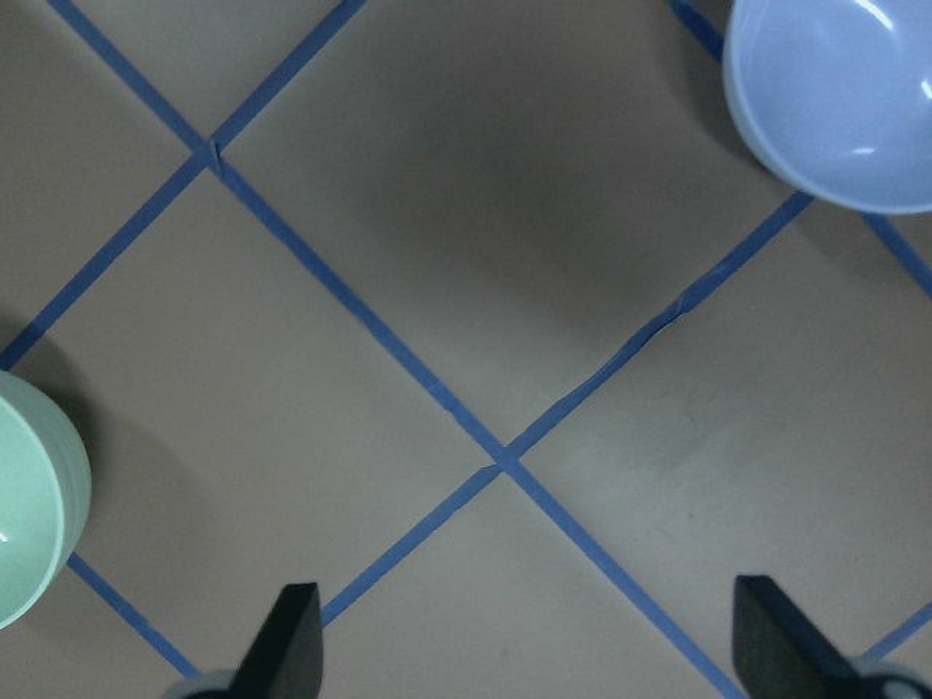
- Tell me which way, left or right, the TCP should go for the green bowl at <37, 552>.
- left
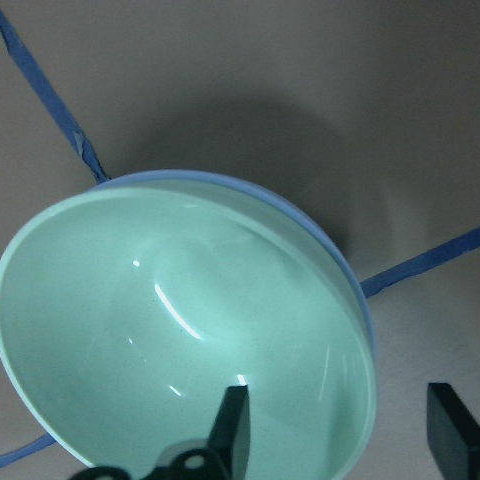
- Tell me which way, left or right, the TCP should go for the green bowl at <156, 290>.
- left
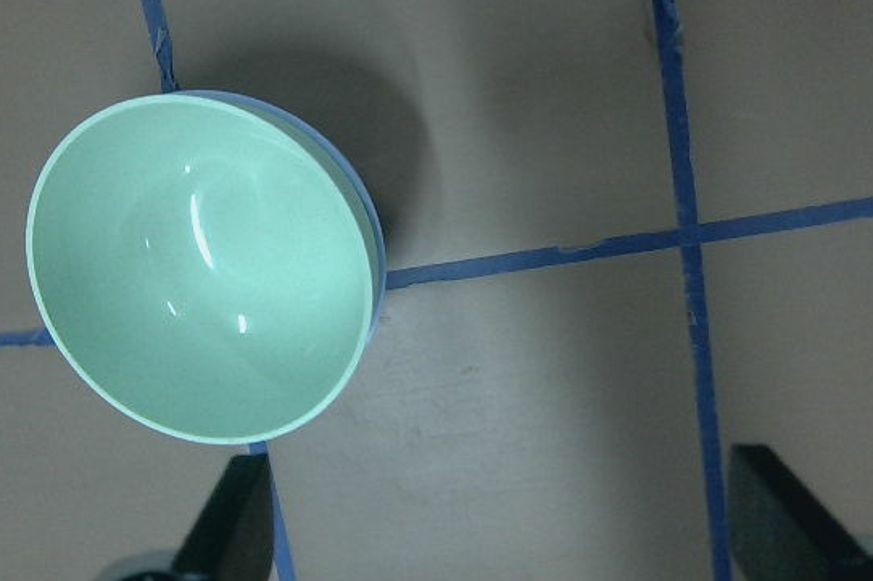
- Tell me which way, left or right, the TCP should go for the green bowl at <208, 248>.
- left
